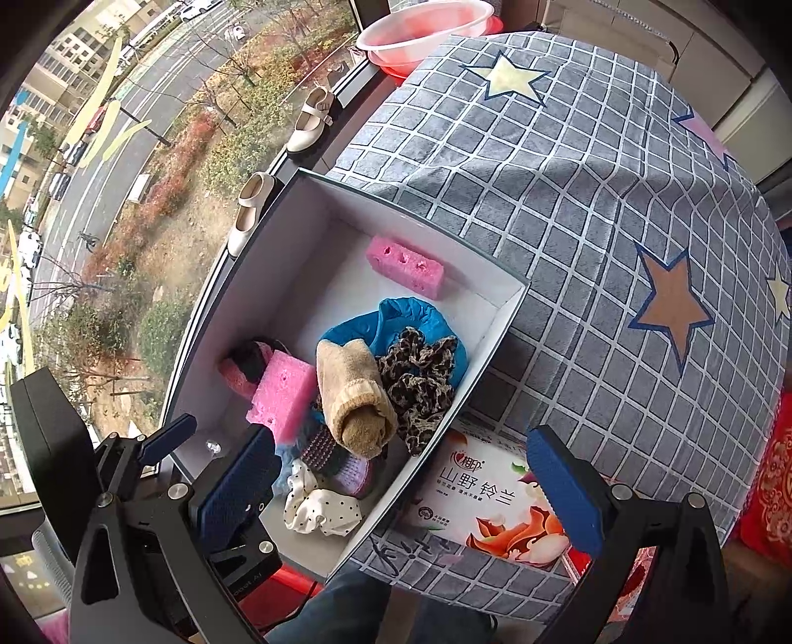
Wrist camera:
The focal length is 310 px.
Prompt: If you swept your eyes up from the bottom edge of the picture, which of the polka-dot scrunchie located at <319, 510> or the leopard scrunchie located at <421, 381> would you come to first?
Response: The polka-dot scrunchie.

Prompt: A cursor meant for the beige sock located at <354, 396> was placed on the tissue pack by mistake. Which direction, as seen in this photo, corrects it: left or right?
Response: Left.

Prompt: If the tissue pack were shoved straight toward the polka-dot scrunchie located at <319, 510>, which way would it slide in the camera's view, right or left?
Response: Left.

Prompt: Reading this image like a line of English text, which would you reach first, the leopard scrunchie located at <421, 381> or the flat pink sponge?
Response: The flat pink sponge.

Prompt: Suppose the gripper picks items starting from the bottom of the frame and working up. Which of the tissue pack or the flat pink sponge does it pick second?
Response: The flat pink sponge.

